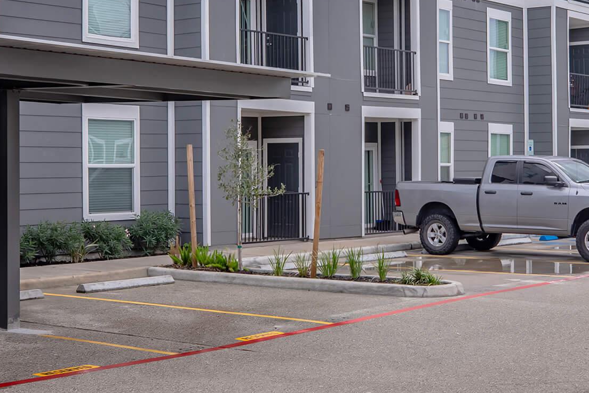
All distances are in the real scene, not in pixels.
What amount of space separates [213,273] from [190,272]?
1.59 ft

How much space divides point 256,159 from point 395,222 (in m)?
5.01

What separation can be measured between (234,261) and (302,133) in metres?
6.26

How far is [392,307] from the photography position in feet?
48.1

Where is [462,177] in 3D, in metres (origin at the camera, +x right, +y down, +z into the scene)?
(4.47, -0.50, 29.06)

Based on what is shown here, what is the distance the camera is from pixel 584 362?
10.6 meters

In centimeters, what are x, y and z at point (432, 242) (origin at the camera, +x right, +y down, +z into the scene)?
(285, 94, 2276)

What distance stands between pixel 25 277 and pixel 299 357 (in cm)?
734

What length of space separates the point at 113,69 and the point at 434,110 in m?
16.1

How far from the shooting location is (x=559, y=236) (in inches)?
830

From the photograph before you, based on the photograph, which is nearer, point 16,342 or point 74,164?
point 16,342

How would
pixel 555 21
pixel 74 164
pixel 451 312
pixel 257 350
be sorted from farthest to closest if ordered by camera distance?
1. pixel 555 21
2. pixel 74 164
3. pixel 451 312
4. pixel 257 350

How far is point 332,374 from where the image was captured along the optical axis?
33.7 ft

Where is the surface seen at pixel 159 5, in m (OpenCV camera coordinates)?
(-2.68, -3.79, 21.70)

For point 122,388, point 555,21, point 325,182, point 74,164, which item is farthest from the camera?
point 555,21

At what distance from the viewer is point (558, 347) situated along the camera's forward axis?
37.5ft

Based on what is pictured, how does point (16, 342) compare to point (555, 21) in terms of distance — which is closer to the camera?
point (16, 342)

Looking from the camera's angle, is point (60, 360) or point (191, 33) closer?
point (60, 360)

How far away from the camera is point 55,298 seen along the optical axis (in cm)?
1613

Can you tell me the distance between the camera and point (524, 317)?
1362 cm

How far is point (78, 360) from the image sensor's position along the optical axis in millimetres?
11267

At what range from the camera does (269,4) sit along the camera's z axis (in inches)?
975

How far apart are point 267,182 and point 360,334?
41.1ft
